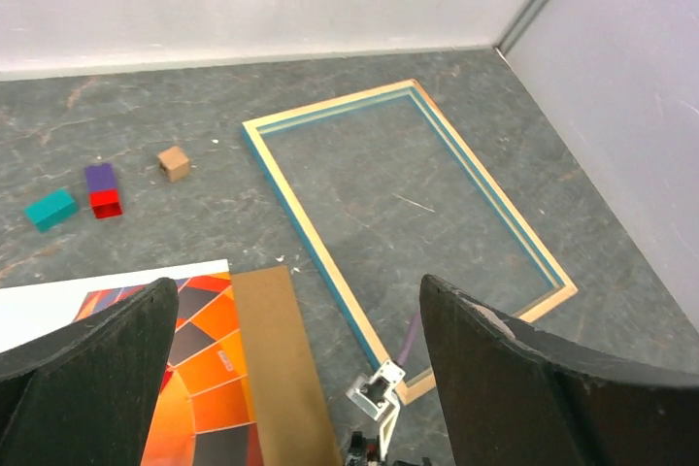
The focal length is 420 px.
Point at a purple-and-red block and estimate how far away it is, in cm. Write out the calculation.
Pixel: (103, 188)
Edges: (98, 165), (108, 216)
Span in the image = √((108 − 98)² + (216 − 165)²) = 52 px
Real span ≈ 6.5 cm
Distance = focal length × real span ÷ span in the image = 420 × 6.5 ÷ 52 = 52.5 cm
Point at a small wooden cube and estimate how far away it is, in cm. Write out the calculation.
Pixel: (174, 164)
Edges: (167, 149), (181, 178)
Span in the image = √((181 − 167)² + (178 − 149)²) = 32 px
Real span ≈ 4.1 cm
Distance = focal length × real span ÷ span in the image = 420 × 4.1 ÷ 32 = 53.8 cm
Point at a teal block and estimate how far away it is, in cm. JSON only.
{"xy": [49, 213], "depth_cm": 48.5}
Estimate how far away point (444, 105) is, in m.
0.755
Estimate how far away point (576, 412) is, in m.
0.065
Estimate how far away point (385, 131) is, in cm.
69.1
